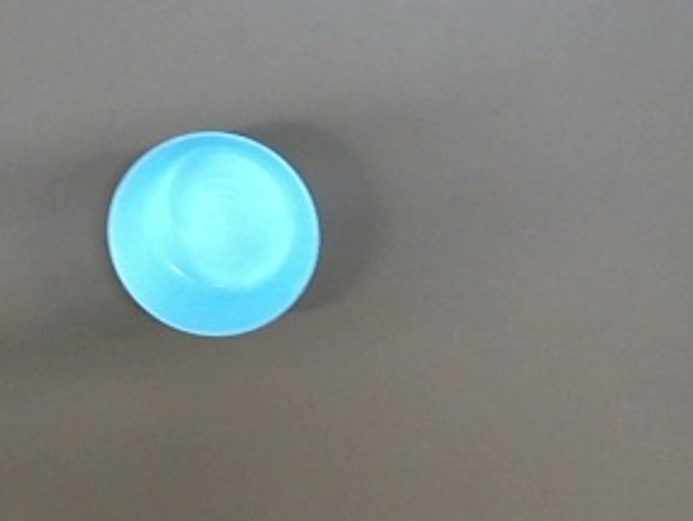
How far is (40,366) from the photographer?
0.602m

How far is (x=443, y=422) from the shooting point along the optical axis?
0.617 metres

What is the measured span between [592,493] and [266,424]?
0.219m

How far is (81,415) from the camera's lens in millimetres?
612

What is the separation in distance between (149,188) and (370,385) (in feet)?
0.619

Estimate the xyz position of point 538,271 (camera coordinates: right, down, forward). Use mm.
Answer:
(119, 6, 592)

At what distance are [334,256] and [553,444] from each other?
0.190 meters

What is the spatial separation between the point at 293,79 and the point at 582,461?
0.310 metres

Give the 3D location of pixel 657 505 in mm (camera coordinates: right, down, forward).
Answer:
(204, 160, 635)

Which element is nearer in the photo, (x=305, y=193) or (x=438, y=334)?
(x=305, y=193)

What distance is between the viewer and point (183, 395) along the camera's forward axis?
0.610 m

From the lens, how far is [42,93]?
21.93 inches

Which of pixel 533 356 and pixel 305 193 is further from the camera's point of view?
pixel 533 356

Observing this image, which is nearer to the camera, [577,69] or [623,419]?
[577,69]

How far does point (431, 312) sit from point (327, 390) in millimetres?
84

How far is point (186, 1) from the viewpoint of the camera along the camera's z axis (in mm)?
544

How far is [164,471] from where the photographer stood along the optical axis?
2.046ft

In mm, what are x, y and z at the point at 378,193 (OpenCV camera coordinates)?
(19, -41, 577)

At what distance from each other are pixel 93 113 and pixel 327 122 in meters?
0.141

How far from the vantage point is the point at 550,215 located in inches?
22.95

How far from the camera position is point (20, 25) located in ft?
1.792
